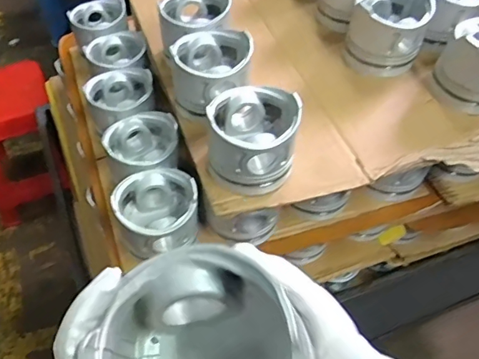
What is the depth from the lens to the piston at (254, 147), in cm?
57.1
